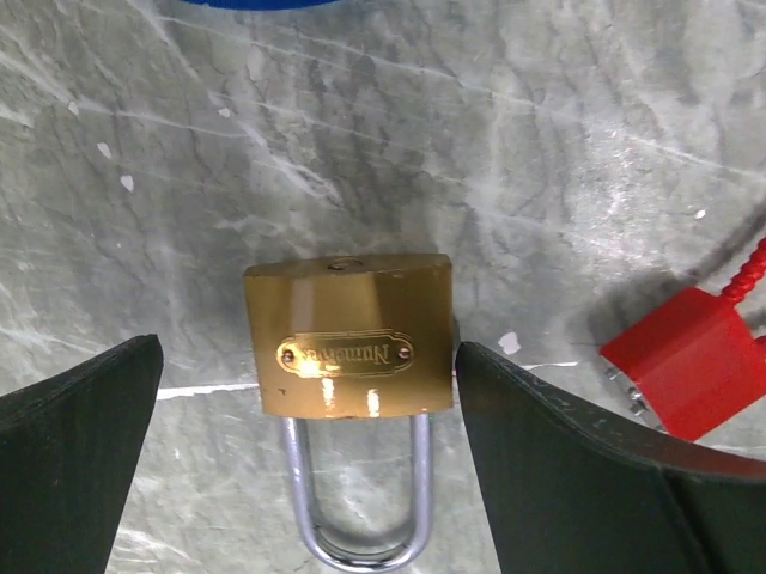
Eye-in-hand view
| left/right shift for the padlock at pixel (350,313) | 0.011 meters right |
